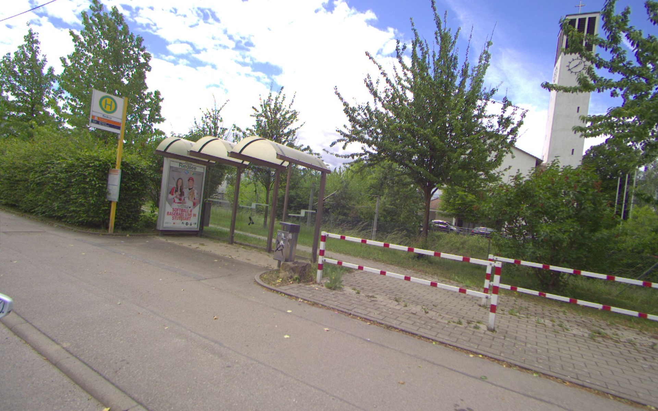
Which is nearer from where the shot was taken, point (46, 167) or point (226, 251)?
point (226, 251)

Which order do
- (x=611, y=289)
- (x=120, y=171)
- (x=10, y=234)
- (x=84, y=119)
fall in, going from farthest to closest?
1. (x=84, y=119)
2. (x=611, y=289)
3. (x=120, y=171)
4. (x=10, y=234)

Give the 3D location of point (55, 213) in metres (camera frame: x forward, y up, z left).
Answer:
(9.92, 0.03, 8.07)

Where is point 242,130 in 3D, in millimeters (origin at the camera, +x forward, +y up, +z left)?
(16821, 4042, 4391)

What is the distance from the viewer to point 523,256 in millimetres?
8278

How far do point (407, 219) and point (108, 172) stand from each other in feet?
99.3

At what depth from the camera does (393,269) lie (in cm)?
890

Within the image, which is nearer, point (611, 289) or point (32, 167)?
point (611, 289)

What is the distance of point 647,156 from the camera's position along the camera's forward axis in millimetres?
7865

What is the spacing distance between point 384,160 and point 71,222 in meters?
10.4

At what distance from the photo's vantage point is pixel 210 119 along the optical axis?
2265cm

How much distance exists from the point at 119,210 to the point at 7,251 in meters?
3.50

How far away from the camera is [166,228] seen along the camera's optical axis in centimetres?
975

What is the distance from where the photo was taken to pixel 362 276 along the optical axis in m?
7.40

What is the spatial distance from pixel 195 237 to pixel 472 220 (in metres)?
44.6

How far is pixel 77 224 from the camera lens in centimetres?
953

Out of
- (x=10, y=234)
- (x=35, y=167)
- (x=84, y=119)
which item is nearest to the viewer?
(x=10, y=234)

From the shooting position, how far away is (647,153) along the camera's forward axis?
7812mm

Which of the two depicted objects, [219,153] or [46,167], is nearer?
[219,153]

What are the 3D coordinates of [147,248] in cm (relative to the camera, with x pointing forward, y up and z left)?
(772, -73, 418)

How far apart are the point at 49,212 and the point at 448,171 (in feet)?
40.6

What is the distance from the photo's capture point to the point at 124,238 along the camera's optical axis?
346 inches

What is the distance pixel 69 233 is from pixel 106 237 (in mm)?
817
